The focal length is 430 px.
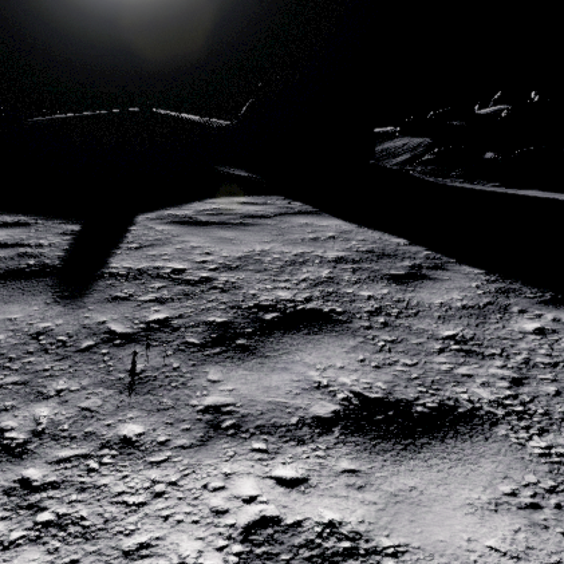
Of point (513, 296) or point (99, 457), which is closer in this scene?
point (99, 457)

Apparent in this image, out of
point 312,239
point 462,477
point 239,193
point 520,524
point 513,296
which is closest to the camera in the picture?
point 520,524

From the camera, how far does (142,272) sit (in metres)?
3.45

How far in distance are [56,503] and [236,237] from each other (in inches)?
143

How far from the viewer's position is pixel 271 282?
3384mm

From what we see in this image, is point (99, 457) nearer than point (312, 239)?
Yes

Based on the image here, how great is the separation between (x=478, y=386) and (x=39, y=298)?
8.95ft

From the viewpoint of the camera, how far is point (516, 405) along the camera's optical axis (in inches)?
76.8

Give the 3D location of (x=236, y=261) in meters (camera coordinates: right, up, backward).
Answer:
(-0.42, 0.18, -3.86)

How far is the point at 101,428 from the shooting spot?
1689 millimetres

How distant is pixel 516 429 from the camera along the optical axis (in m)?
1.78

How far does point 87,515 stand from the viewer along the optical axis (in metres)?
1.24

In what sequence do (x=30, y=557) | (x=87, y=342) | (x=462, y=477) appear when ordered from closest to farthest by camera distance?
(x=30, y=557), (x=462, y=477), (x=87, y=342)

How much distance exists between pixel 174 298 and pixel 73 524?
6.10ft

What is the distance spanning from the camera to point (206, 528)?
47.4 inches

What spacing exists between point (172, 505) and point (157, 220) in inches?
185

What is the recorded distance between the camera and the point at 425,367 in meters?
2.24

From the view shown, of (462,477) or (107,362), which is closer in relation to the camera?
(462,477)

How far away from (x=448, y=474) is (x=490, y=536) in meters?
0.26

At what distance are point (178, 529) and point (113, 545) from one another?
17 cm

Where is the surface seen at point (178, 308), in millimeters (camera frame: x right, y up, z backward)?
(-689, -176, -2793)

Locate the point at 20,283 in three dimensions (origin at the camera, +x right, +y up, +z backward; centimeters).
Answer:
(-196, -1, -309)

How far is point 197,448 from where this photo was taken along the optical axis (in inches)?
63.0
